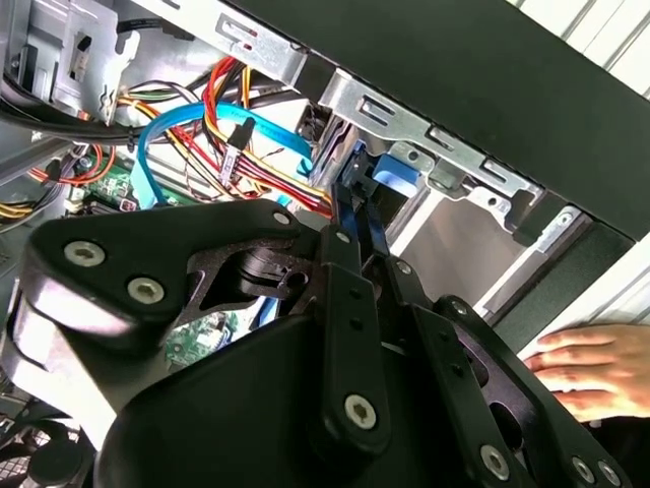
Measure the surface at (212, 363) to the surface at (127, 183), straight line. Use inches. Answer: 11
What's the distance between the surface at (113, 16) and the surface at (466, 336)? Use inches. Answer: 9
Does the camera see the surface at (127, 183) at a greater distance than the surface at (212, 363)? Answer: Yes.
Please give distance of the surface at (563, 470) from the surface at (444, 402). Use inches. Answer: 1
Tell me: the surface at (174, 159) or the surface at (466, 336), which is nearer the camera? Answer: surface at (466, 336)
